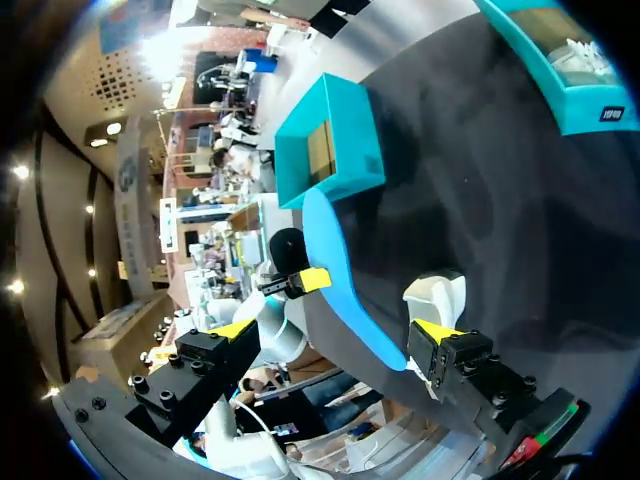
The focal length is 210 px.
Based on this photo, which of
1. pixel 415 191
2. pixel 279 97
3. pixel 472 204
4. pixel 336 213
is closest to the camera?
pixel 472 204

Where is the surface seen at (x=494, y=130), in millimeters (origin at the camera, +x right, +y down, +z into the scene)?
(274, -198, 242)

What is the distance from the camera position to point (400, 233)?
1.515 ft

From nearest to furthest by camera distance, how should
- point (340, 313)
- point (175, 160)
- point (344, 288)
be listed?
point (344, 288), point (340, 313), point (175, 160)

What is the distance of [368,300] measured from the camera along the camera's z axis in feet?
1.913

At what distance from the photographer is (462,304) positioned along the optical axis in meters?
0.333

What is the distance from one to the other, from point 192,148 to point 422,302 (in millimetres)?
6936

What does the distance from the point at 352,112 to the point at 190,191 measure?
21.561 feet

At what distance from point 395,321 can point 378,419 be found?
1.979m

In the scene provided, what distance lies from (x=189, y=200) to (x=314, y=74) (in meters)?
5.223

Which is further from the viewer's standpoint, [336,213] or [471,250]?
[336,213]

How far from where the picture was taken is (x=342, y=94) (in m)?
0.417

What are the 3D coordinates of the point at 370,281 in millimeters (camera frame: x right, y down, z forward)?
(98, 98, 568)

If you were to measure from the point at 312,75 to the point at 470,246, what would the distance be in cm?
297.7

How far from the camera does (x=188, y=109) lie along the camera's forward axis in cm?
391.7

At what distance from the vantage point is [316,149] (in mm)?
706

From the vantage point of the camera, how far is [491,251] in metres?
0.289

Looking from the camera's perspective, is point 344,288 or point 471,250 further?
point 471,250

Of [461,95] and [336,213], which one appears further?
[336,213]

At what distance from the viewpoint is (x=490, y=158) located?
26.3 cm

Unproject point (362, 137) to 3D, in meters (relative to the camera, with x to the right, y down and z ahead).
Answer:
(0.065, -0.252, 0.441)

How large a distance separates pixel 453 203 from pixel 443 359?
34.9 centimetres

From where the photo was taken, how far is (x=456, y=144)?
0.312 metres
